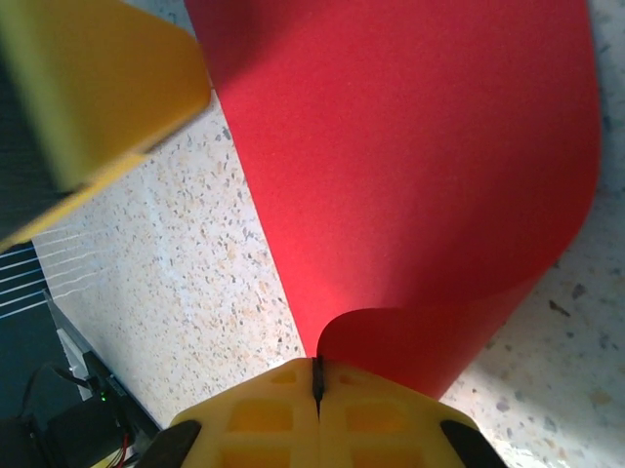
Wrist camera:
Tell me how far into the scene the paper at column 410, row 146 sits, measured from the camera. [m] 0.083 m.
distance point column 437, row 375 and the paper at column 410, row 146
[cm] 5.1 cm.
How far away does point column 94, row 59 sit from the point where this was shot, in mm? 63 mm.
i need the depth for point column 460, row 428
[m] 0.060 m.
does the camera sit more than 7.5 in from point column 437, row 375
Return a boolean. False
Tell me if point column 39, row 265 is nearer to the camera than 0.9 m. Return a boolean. True
